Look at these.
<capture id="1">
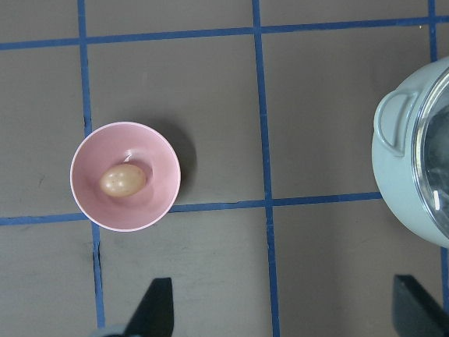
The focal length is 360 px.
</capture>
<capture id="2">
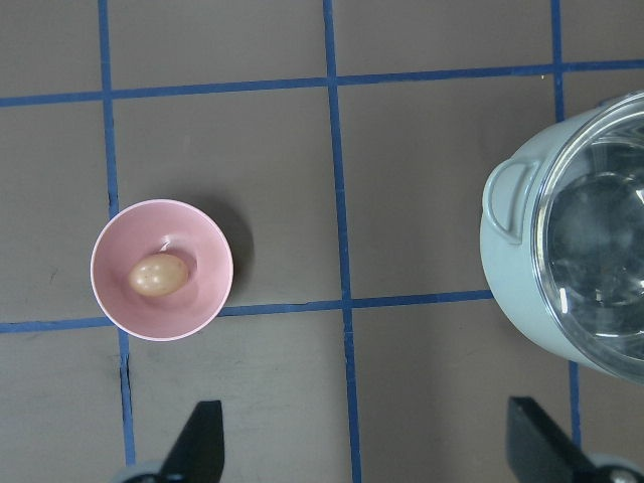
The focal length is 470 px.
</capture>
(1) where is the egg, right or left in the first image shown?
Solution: Left.
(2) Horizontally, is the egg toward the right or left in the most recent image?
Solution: Left.
